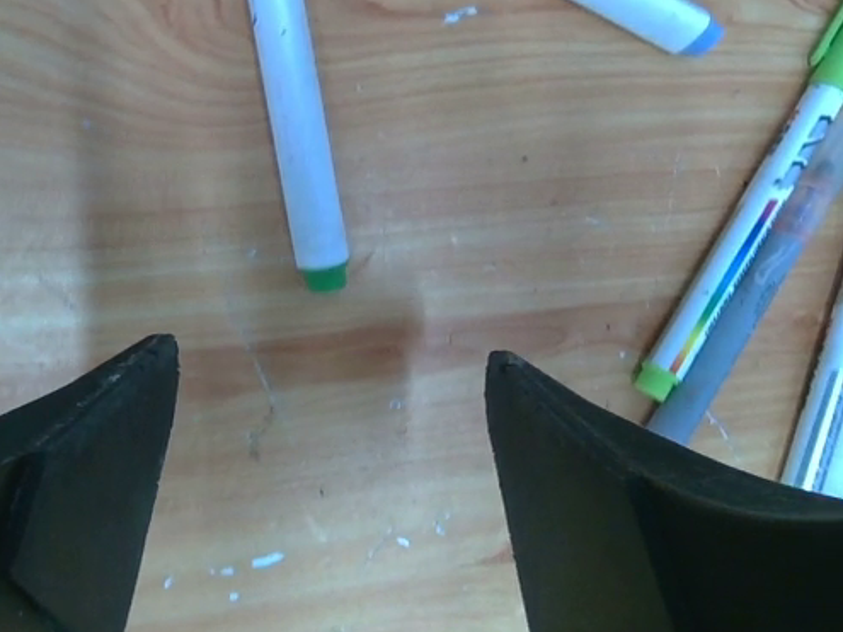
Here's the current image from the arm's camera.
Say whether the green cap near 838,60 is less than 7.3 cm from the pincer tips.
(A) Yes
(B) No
(B) No
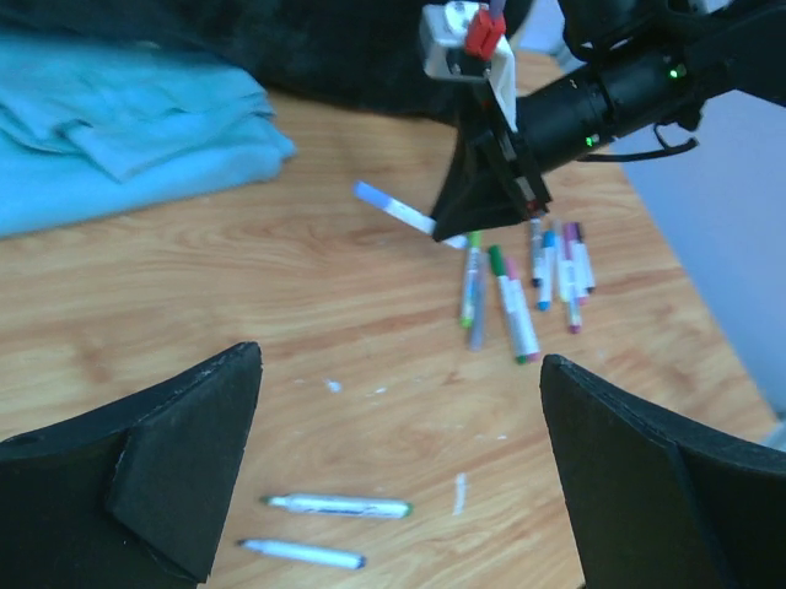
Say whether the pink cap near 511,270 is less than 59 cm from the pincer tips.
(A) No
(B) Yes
(B) Yes
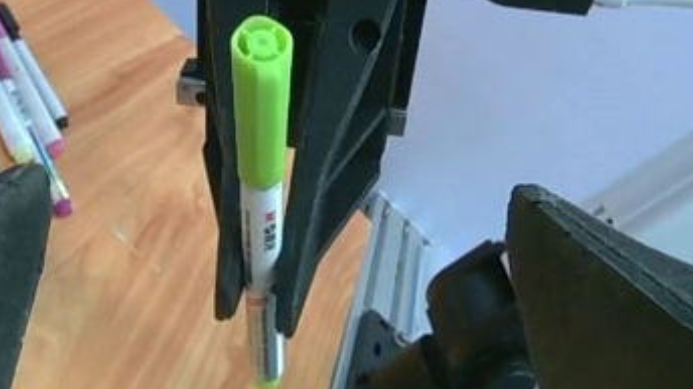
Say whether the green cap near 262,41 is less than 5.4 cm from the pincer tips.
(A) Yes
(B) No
(A) Yes
